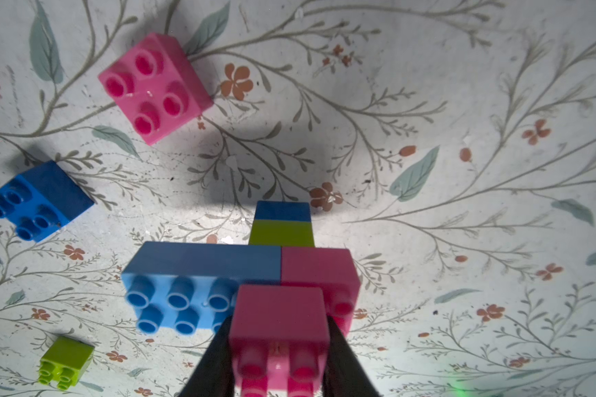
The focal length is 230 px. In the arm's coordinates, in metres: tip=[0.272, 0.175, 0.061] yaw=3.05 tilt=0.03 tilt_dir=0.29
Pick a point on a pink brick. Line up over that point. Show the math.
Pink brick: pixel (280, 316)
Going straight down, the gripper lands at: (283, 328)
Error right in the image ≈ -0.001 m
Error up in the image ≈ 0.018 m
Image right, in the arm's axes = (cos(yaw), sin(yaw)) = (cos(3.05), sin(3.05)) = (-0.996, 0.091)
Image up, in the arm's axes = (-sin(yaw), cos(yaw)) = (-0.091, -0.996)
Move = error right × image right + error up × image up = -0.001 × (-0.996, 0.091) + 0.018 × (-0.091, -0.996) = (-0.001, -0.018) m
New position = tip + move = (0.272, 0.175) + (-0.001, -0.018) = (0.271, 0.157) m
Distance to move = √((-0.001)² + (-0.018)²) = 0.018 m
Lined up already (within 0.02 m)? 0.018 < 0.02, so yes
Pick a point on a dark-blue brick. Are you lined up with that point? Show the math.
Dark-blue brick: pixel (37, 201)
Going straight down, the gripper lands at: (283, 328)
Error right in the image ≈ -0.134 m
Error up in the image ≈ 0.028 m
Image right, in the arm's axes = (cos(yaw), sin(yaw)) = (cos(3.05), sin(3.05)) = (-0.996, 0.091)
Image up, in the arm's axes = (-sin(yaw), cos(yaw)) = (-0.091, -0.996)
Move = error right × image right + error up × image up = -0.134 × (-0.996, 0.091) + 0.028 × (-0.091, -0.996) = (0.131, -0.040) m
New position = tip + move = (0.272, 0.175) + (0.131, -0.040) = (0.403, 0.135) m
Distance to move = √(0.131² + (-0.040)²) = 0.137 m
Lined up (within 0.02 m)? 0.137 ≥ 0.02, so no
